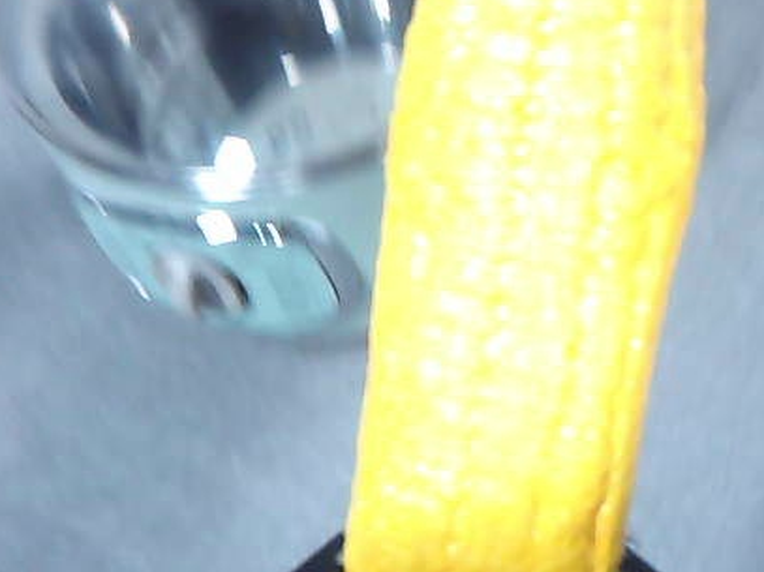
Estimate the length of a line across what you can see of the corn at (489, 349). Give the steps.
Actual span ~ 4.4 cm
Opposite edges: (370, 336), (652, 367)
Apparent span = sqrt((652 - 370)**2 + (367 - 336)**2) = 284 px
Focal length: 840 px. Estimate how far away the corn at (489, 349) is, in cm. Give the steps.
Distance = focal length * actual span / apparent span = 840 * 4.4 / 284 = 13.0 cm
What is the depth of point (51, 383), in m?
0.44
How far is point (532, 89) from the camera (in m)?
0.12
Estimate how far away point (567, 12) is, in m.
0.11
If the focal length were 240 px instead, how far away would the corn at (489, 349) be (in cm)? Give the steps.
Distance = focal length * actual span / apparent span = 240 * 4.4 / 284 = 3.7 cm
